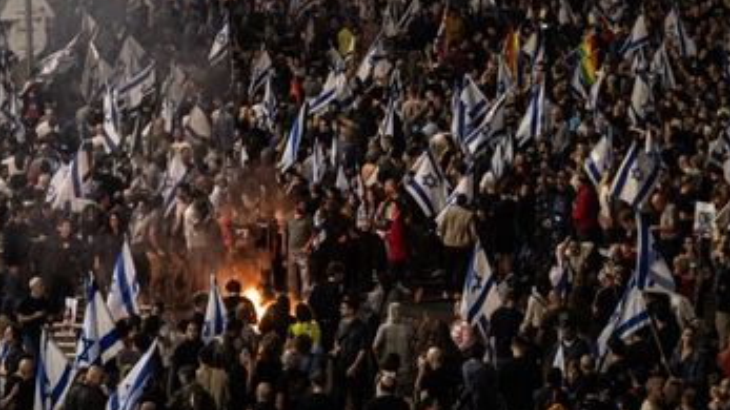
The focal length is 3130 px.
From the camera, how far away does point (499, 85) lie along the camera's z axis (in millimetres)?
34610

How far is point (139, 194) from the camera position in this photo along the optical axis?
2953 centimetres

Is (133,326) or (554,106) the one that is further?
(554,106)

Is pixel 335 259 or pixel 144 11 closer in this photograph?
pixel 335 259

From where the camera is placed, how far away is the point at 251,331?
23010 mm

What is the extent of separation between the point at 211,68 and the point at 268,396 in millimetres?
20977

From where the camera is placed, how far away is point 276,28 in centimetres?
4376

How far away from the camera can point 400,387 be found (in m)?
23.2

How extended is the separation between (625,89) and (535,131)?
225 cm

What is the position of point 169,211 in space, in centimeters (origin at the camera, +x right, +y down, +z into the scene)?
(-183, 6, 2922)

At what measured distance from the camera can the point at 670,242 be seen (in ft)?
86.7

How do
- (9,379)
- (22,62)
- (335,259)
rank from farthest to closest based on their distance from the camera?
(22,62) > (335,259) > (9,379)

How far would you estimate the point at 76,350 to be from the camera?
86.4 feet

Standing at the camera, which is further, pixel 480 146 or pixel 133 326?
pixel 480 146

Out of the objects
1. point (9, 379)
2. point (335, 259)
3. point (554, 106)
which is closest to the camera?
point (9, 379)

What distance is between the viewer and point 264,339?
22.0 m

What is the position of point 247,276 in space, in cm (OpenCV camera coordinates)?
(-109, 66, 2894)

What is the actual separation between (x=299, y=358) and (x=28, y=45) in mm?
18071

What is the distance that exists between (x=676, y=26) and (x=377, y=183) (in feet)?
26.5

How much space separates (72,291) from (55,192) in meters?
2.67

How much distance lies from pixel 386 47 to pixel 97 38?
176 inches

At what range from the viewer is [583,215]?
28.7 m

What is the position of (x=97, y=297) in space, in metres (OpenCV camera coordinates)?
(-1.91, 0.66, 22.30)
